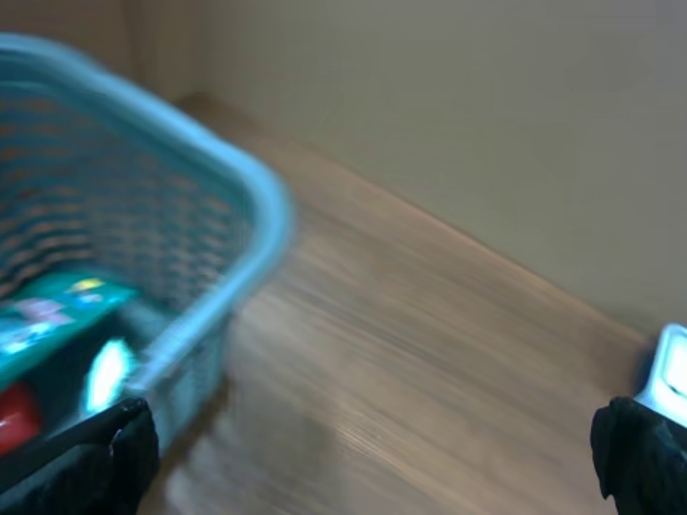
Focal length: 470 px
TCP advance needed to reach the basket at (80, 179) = 335 mm.
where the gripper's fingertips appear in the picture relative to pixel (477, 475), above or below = Above.
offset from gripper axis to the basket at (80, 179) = Left by 274 mm, down by 47 mm.
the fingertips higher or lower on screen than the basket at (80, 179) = Lower.
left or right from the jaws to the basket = Left.
